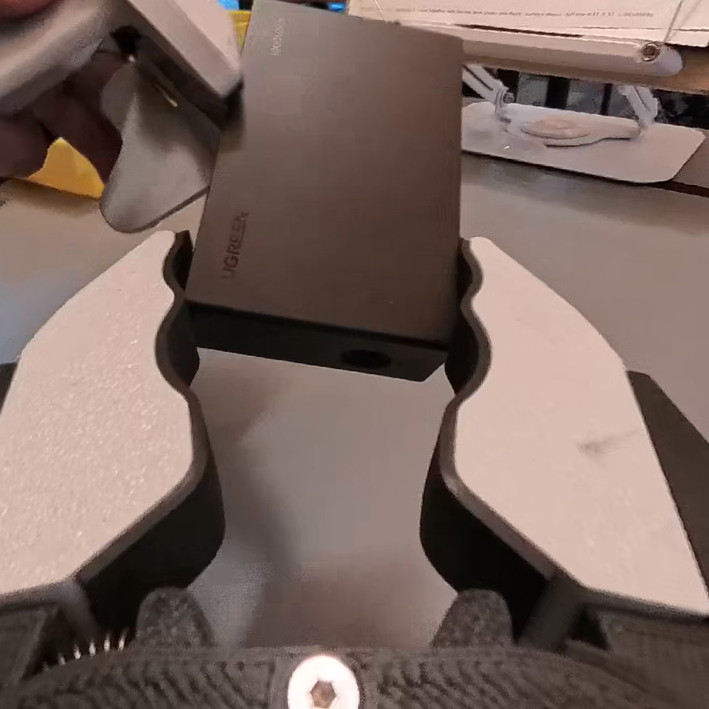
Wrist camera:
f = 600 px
Point column 591, row 394 is at a depth of eighty-nine millimetres.
In camera coordinates, point column 543, row 614 has a depth of seventy-one millimetres.
The straight-line distance between the dark switch at column 336, row 174 and point column 303, row 315 is thirty-three millimetres.
The dark switch at column 336, row 174 is at a depth of one hundred twenty-three millimetres.
Seen from the camera, point column 75, row 77 lies further off than point column 312, row 61 by about forty-six millimetres.
